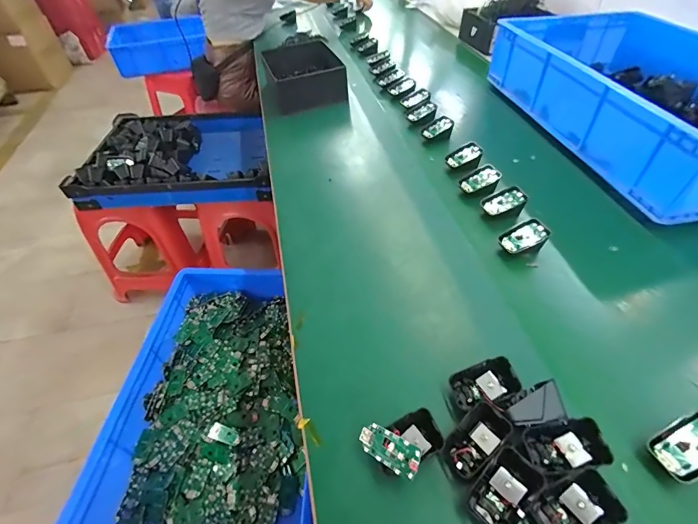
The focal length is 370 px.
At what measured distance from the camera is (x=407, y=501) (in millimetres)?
372

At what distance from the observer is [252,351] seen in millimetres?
856

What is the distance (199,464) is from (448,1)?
155.1 centimetres

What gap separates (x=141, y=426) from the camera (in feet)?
2.425

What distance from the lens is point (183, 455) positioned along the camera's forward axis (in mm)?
706

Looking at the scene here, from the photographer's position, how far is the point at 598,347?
1.733 ft

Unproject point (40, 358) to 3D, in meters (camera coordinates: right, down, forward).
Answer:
(-1.072, 0.336, 1.290)

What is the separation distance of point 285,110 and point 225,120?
0.607m

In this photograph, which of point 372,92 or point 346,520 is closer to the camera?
point 346,520

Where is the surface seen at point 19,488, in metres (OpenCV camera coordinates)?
(-0.914, 0.628, 1.030)

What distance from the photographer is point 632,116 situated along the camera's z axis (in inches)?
24.16

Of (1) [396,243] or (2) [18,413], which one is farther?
(2) [18,413]

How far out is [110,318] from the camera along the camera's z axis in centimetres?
145.6

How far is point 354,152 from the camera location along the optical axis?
81.9cm

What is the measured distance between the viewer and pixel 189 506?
0.658 meters

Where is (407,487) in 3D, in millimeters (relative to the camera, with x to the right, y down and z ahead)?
(60, 229, 377)

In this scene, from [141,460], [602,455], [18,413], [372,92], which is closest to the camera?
[602,455]

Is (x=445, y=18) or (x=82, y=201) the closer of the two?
(x=82, y=201)

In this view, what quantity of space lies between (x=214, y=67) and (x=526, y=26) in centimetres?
112.5

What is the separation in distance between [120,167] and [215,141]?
398 mm

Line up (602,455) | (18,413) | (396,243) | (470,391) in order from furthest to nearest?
(18,413), (396,243), (470,391), (602,455)

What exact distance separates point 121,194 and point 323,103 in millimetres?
645

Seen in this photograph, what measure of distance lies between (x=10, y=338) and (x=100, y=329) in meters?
0.319
